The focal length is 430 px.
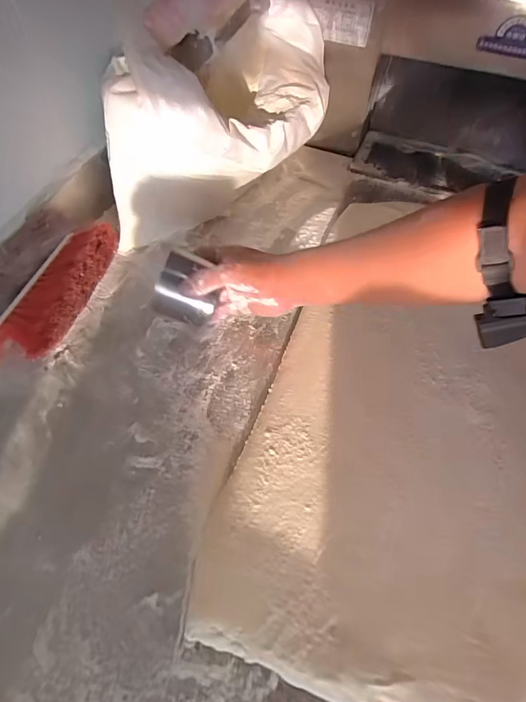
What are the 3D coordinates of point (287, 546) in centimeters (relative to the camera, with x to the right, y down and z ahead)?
(2.4, 18.5, 43.5)

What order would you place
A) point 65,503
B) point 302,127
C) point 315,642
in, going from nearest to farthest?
point 315,642, point 65,503, point 302,127

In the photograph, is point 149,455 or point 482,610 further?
point 149,455

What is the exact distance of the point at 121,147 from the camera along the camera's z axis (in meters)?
0.583

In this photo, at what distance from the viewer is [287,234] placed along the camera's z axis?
683 millimetres

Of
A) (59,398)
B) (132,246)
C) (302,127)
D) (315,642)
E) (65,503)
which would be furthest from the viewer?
(132,246)

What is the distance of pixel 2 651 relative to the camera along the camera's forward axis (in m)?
0.412

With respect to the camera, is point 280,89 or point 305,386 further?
point 280,89

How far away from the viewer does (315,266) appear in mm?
449

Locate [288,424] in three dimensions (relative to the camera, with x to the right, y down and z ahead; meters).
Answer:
(0.028, 0.081, 0.496)

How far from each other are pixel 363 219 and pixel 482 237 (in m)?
0.337

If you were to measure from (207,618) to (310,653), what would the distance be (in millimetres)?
92

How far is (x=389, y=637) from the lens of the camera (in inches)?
15.73

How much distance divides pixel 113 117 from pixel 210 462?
0.463 m

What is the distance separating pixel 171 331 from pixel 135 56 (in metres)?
0.333

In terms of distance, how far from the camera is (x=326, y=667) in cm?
38.8

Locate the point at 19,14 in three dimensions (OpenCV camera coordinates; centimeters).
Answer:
(-40.9, -56.4, 67.9)

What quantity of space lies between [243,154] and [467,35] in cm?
67.8

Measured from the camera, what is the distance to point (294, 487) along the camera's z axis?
46.1cm

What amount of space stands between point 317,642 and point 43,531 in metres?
0.285

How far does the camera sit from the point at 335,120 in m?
0.986

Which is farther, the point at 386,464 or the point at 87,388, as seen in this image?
the point at 87,388

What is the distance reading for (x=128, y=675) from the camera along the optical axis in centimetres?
40.1
